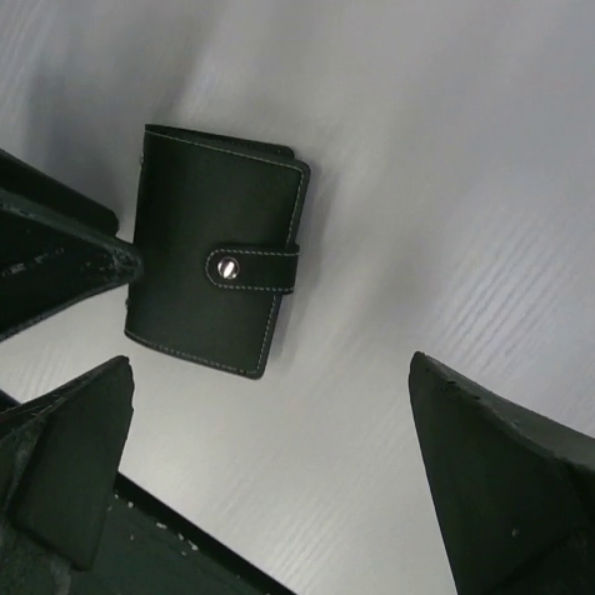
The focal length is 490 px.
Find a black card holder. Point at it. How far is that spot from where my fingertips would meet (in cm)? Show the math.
Where the fingertips would meet: at (272, 365), depth ≈ 14.9 cm
Black card holder: at (219, 198), depth ≈ 21.7 cm
Forward = object depth - fingertip depth = 21.7 - 14.9 = 6.8 cm
Right of the fingertips ≈ -2.5 cm
Down from the fingertips ≈ -6.5 cm
Straight-line distance = sqrt(forward^2 + right^2 + down^2) = sqrt(6.8^2 + (-2.5)^2 + (-6.5)^2) = 9.7 cm
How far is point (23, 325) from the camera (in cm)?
18.7
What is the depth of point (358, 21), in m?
0.204
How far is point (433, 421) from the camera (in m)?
0.125
